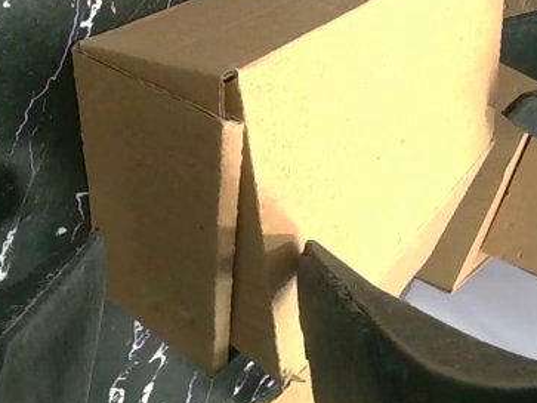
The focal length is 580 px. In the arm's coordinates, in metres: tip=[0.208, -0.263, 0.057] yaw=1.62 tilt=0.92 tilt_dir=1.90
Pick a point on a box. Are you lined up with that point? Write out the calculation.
Box: at (302, 102)
Going straight down, the gripper lands at: (198, 251)
Error right in the image ≈ 0.024 m
Error up in the image ≈ 0.037 m
Image right, in the arm's axes = (cos(yaw), sin(yaw)) = (cos(1.62), sin(1.62)) = (-0.049, 0.999)
Image up, in the arm's axes = (-sin(yaw), cos(yaw)) = (-0.999, -0.049)
Move = error right × image right + error up × image up = 0.024 × (-0.049, 0.999) + 0.037 × (-0.999, -0.049) = (-0.038, 0.022) m
Target = tip + move = (0.208, -0.263) + (-0.038, 0.022) = (0.170, -0.241) m
Distance to move = √((-0.038)² + 0.022²) = 0.044 m
Lined up (within 0.02 m)? 0.044 ≥ 0.02, so no
